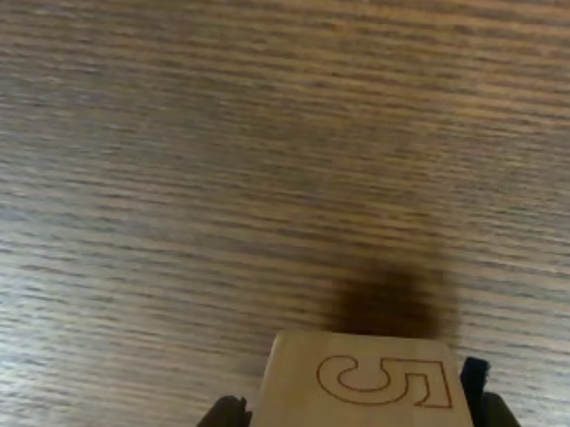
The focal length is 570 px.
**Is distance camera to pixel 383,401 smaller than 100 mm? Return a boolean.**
True

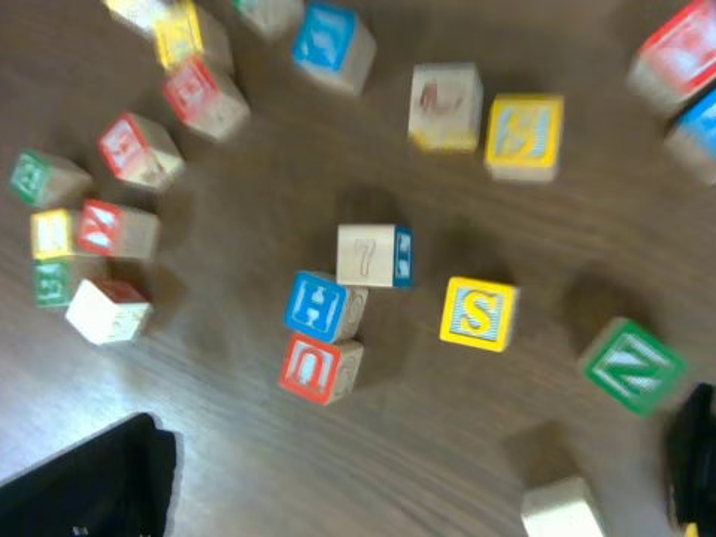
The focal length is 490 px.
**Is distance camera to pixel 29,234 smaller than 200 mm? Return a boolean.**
False

